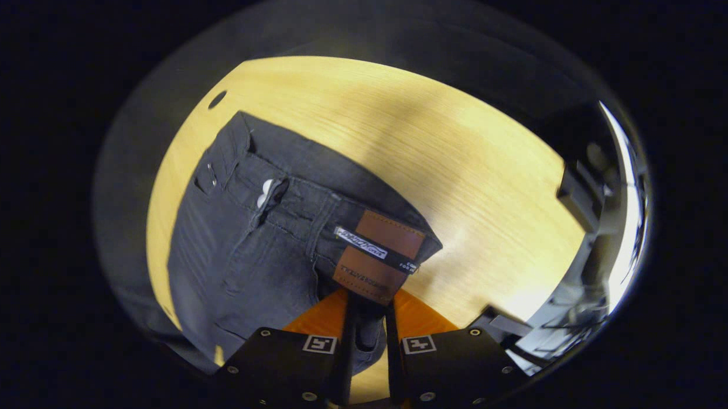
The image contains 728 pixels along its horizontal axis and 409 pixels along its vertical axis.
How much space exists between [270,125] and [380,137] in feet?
0.395

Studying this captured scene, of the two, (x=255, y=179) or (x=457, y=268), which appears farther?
(x=255, y=179)

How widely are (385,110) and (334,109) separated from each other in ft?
0.154

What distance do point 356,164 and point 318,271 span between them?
0.098 meters

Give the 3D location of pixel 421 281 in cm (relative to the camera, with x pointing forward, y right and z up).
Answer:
(12.8, 4.3, -6.6)

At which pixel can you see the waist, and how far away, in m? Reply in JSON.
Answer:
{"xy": [319, 215], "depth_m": 0.136}

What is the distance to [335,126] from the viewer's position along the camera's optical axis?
15.3cm

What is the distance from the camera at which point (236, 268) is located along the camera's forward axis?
14.6 centimetres

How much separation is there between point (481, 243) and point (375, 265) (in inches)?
3.32

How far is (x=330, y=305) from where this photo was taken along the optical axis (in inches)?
3.94

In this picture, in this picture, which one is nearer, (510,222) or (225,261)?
(510,222)

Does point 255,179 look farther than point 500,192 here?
Yes

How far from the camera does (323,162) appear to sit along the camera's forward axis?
5.89 inches

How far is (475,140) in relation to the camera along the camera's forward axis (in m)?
0.131

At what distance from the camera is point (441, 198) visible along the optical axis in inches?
5.17

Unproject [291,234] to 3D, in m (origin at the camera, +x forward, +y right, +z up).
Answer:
(0.140, -0.058, -0.026)

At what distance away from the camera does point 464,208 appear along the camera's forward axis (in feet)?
0.417

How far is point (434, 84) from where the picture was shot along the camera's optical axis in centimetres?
14.4
